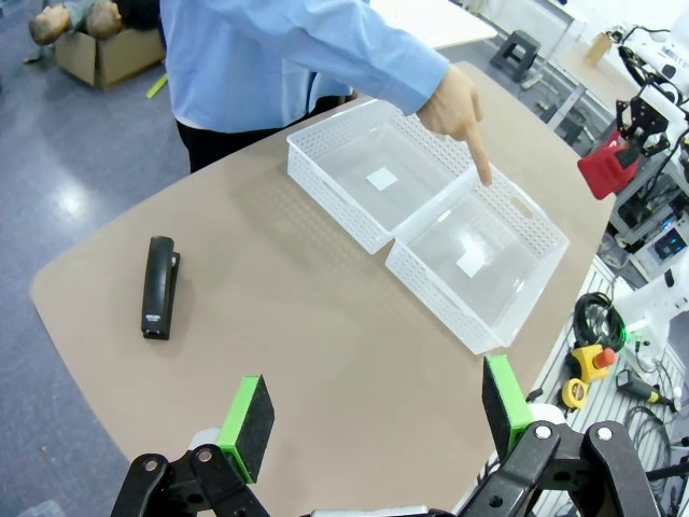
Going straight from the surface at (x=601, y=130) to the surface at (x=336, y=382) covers 333 cm.
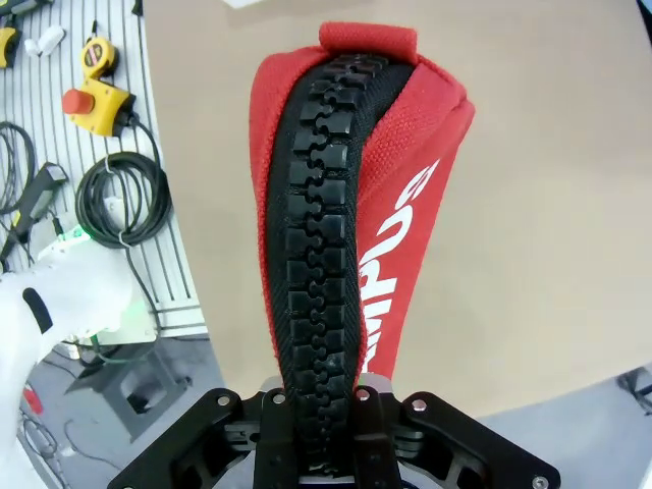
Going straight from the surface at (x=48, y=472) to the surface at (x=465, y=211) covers 320 cm.
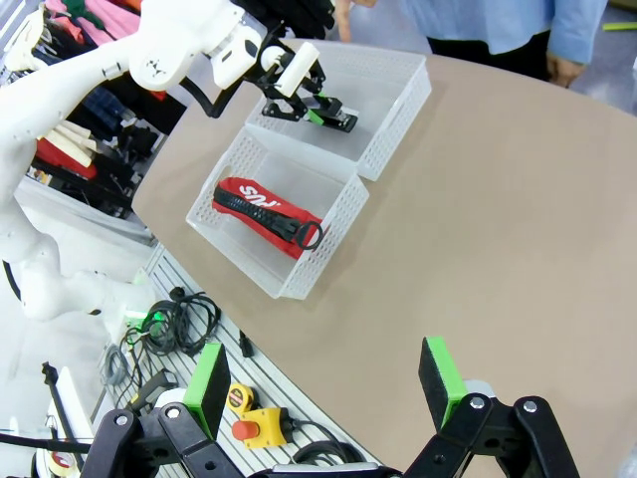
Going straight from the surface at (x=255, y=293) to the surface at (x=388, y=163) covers 30 cm.
